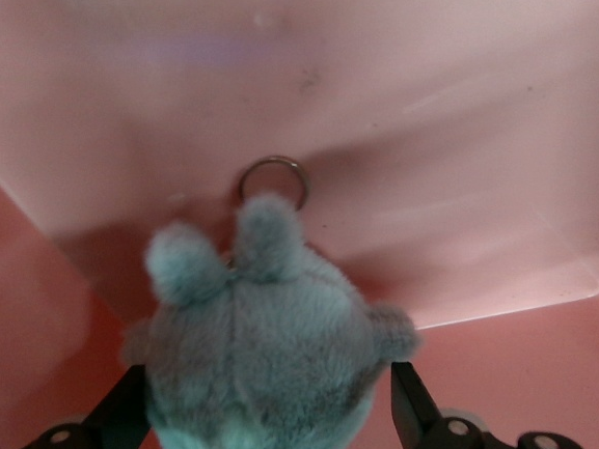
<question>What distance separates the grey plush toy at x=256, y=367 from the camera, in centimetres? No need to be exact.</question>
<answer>12 cm</answer>
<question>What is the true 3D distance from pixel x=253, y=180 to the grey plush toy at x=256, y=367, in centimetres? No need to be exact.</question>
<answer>6 cm</answer>
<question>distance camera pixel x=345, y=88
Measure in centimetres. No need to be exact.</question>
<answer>12 cm</answer>
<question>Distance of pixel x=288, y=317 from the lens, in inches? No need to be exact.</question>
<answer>5 in</answer>
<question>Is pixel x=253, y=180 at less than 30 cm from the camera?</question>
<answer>Yes</answer>
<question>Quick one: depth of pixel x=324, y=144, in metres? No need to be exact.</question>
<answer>0.13 m</answer>
